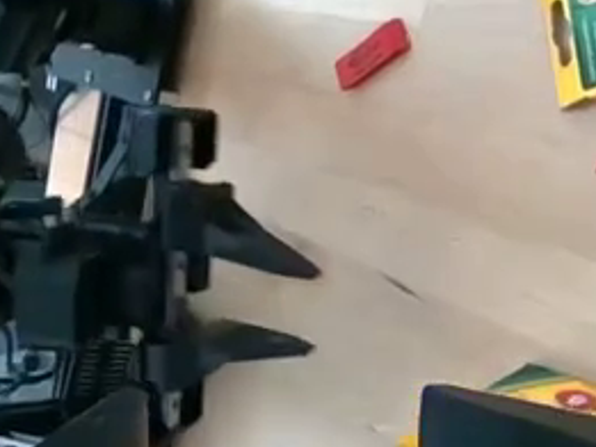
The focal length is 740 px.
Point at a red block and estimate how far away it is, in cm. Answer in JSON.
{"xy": [380, 49], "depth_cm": 43.7}
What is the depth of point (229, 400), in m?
0.56
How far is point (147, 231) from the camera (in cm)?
37.6
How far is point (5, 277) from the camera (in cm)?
37.4
